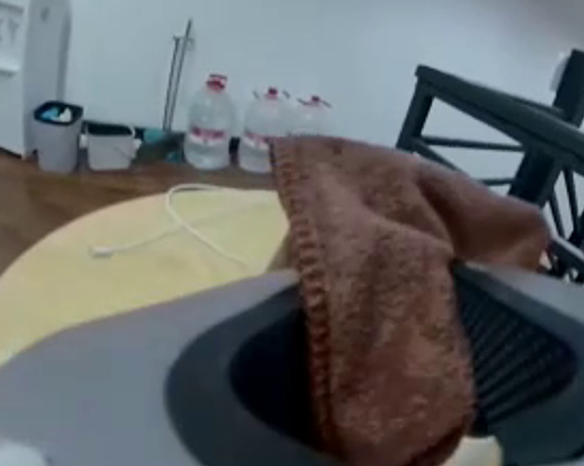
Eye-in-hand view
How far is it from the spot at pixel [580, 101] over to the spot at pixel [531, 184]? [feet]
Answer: About 1.4 ft.
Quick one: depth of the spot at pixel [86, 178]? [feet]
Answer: About 4.7 ft.
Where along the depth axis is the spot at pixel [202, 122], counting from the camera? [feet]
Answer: About 5.3 ft.
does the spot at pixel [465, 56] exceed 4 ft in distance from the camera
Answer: Yes.
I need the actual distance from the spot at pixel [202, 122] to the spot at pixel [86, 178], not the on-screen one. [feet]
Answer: About 2.0 ft.
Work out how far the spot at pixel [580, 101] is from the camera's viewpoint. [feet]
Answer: About 2.8 ft.
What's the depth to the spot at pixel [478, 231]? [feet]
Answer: About 0.4 ft.
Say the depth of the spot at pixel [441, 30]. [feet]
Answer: About 5.1 ft.
